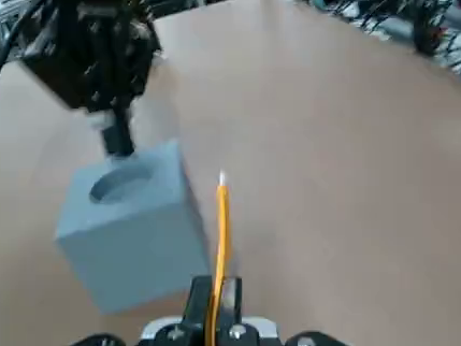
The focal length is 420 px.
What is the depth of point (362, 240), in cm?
31.6
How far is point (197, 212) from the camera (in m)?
0.341
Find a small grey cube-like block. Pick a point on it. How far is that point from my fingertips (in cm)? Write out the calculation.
Where the fingertips would meet: pixel (220, 298), depth ≈ 15.6 cm
Small grey cube-like block: pixel (130, 236), depth ≈ 27.7 cm
Forward = object depth - fingertip depth = 27.7 - 15.6 = 12.1 cm
Right of the fingertips ≈ -6.7 cm
Down from the fingertips ≈ 0.1 cm
Straight-line distance = √(forward² + right² + down²) = √(12.1² + (-6.7)² + 0.1²) = 13.8 cm
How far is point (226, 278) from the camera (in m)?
0.151
